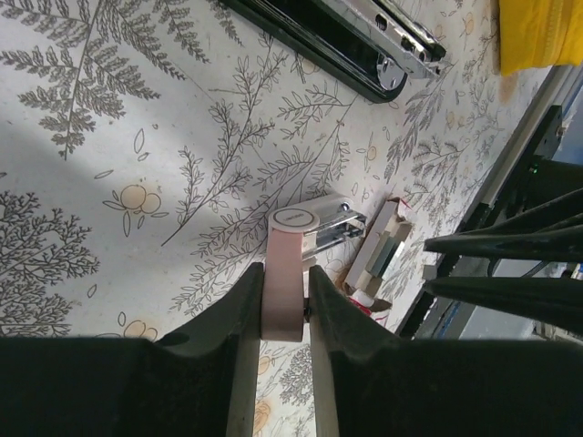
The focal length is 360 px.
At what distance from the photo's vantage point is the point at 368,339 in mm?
72

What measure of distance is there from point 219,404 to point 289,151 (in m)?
0.141

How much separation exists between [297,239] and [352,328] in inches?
3.40

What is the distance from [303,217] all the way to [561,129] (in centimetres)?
45.1

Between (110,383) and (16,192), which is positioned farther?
(16,192)

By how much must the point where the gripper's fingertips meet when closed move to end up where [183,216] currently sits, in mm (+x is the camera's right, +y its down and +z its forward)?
(-45, -22, 7)

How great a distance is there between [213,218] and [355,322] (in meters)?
0.102

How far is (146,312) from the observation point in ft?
0.520

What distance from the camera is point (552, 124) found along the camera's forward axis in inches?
16.50

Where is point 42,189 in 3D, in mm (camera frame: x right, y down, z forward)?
(-86, -11, 119)

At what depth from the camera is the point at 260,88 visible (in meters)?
0.163

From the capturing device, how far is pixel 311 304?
0.126 metres

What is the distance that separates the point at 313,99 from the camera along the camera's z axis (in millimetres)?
185

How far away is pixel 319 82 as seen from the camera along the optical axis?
18.5 centimetres

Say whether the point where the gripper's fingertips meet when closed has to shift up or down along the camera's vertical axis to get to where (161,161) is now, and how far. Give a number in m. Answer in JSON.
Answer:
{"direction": "up", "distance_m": 0.044}

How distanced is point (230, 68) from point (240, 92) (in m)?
0.011

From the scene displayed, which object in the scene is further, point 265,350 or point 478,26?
point 478,26

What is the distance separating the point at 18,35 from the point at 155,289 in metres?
0.103

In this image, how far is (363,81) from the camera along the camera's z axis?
0.194m

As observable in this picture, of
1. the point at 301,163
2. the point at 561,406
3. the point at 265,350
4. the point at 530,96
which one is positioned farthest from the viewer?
the point at 530,96

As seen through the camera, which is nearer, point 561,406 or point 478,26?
point 561,406

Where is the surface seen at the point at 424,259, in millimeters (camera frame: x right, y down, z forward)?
(120, 33, 326)

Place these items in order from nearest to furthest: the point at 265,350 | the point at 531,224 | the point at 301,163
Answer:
the point at 531,224 → the point at 301,163 → the point at 265,350

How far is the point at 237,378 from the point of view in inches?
3.16

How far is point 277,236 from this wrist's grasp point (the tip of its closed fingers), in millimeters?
20

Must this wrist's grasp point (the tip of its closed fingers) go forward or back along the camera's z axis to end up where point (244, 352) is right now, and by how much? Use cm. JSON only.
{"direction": "back", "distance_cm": 5.8}

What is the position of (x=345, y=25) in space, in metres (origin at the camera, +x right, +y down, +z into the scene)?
(0.024, -0.091, 0.161)
